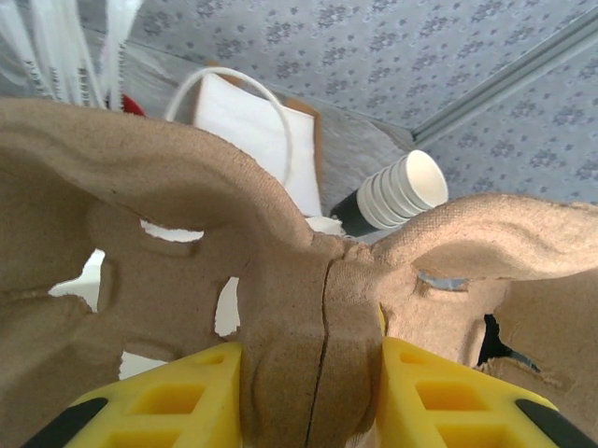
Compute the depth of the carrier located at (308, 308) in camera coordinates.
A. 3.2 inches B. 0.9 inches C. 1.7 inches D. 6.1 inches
A.

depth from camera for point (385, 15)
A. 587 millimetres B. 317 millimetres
A.

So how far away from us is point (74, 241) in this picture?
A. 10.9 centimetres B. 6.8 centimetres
A.

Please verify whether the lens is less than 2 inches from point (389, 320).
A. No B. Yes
A.

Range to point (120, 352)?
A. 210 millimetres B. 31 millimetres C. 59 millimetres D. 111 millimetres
D.

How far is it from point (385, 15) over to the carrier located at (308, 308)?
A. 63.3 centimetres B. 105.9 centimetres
A.

